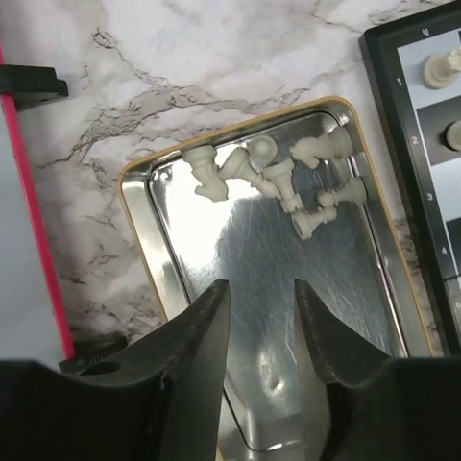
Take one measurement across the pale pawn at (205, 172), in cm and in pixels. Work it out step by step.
Actual size: about 3.1 cm
Endpoints: (197, 147), (214, 201)
Size in pixels = sqrt((214 - 197)^2 + (201 - 147)^2) = 57 px
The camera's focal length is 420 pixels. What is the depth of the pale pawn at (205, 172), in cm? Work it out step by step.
Depth = focal length * actual size / size in pixels = 420 * 3.1 / 57 = 22.8 cm
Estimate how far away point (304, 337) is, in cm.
9.3
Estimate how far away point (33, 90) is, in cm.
20.5
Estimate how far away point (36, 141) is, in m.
0.23
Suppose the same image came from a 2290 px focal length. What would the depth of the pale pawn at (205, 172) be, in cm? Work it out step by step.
Depth = focal length * actual size / size in pixels = 2290 * 3.1 / 57 = 124.5 cm
